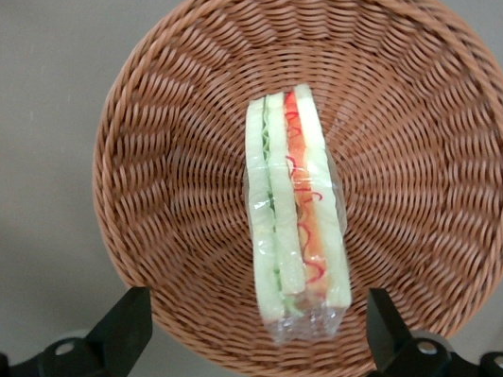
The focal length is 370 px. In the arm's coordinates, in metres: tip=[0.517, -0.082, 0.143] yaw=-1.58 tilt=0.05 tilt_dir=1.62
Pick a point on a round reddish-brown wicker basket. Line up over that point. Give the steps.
Round reddish-brown wicker basket: pixel (428, 134)
Spot straight below the gripper: (268, 269)
Offset right in the image ≈ 0.112 m
Offset up in the image ≈ 0.063 m
Image right, in the arm's axes = (cos(yaw), sin(yaw)) = (cos(-1.58), sin(-1.58)) = (-0.009, -1.000)
Image up, in the arm's axes = (-sin(yaw), cos(yaw)) = (1.000, -0.009)
Move = offset right · image right + offset up · image up = 0.112 · (-0.009, -1.000) + 0.063 · (1.000, -0.009) = (0.062, -0.113) m
Target = tip + move = (0.517, -0.082) + (0.062, -0.113) = (0.579, -0.195) m
Length of the move = √(0.062² + (-0.113)²) = 0.129 m
Lined up before moving (within 0.02 m)? 0.129 ≥ 0.02, so no
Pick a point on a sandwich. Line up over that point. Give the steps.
Sandwich: pixel (296, 219)
Spot straight below the gripper: (268, 269)
Offset right in the image ≈ 0.015 m
Offset up in the image ≈ 0.023 m
Image right, in the arm's axes = (cos(yaw), sin(yaw)) = (cos(-1.58), sin(-1.58)) = (-0.009, -1.000)
Image up, in the arm's axes = (-sin(yaw), cos(yaw)) = (1.000, -0.009)
Move = offset right · image right + offset up · image up = 0.015 · (-0.009, -1.000) + 0.023 · (1.000, -0.009) = (0.023, -0.015) m
Target = tip + move = (0.517, -0.082) + (0.023, -0.015) = (0.540, -0.097) m
Length of the move = √(0.023² + (-0.015)²) = 0.027 m
Lined up before moving (within 0.02 m)? 0.027 ≥ 0.02, so no
